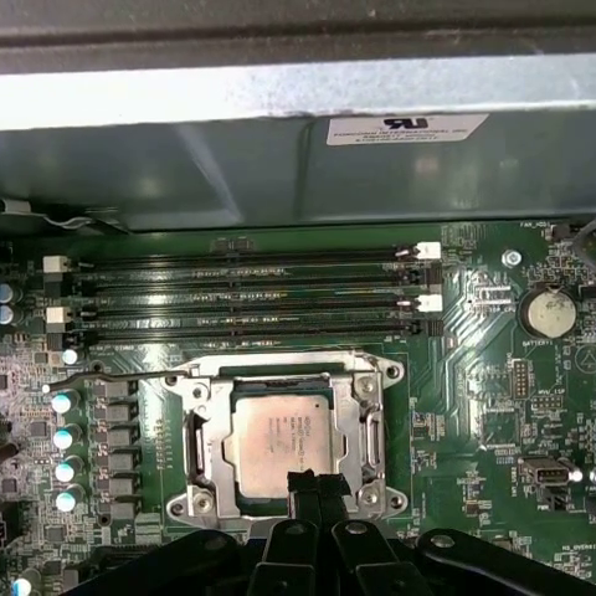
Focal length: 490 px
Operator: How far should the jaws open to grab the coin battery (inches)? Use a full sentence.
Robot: The coin battery is roughly 0.9 inches across.
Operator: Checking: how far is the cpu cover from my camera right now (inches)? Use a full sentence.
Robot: Seen from the camera, the cpu cover lies at a depth of 8.0 inches.
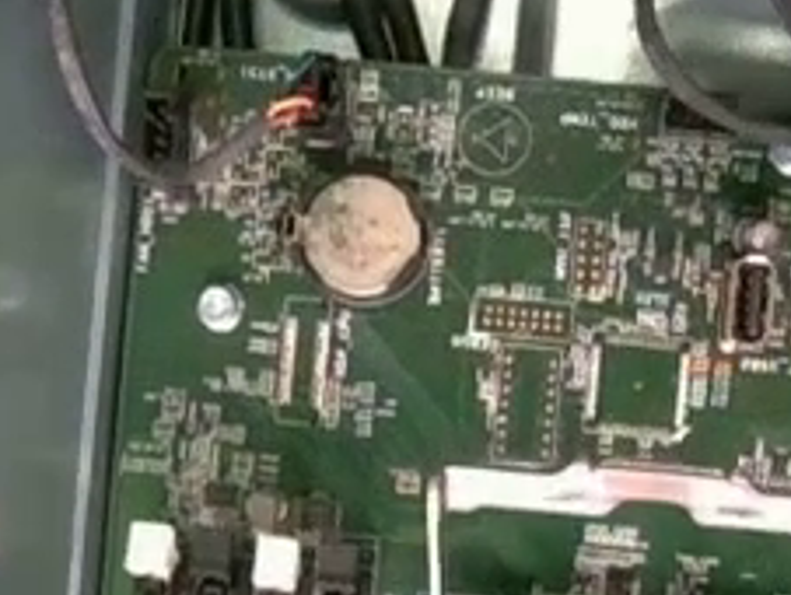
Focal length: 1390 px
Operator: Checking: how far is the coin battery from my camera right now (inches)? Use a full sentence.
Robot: Seen from the camera, the coin battery lies at a depth of 9.1 inches.
